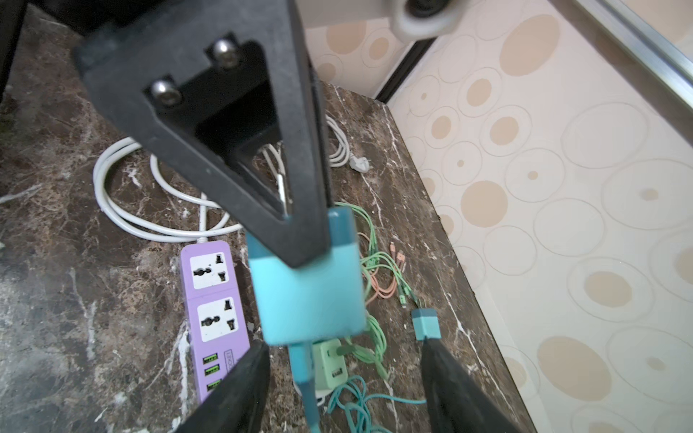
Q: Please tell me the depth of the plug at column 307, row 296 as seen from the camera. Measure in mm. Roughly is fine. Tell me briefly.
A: Looks like 88 millimeters.
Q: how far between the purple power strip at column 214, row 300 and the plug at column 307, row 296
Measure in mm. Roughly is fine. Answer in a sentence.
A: It comes to 216 millimeters.
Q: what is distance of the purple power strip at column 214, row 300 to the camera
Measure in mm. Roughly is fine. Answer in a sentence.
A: Its depth is about 255 millimeters.
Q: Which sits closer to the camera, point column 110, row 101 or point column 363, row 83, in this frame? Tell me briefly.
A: Point column 110, row 101.
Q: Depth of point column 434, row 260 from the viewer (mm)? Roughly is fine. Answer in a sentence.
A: I'd say 536 millimeters.
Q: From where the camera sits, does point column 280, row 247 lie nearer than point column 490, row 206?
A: yep
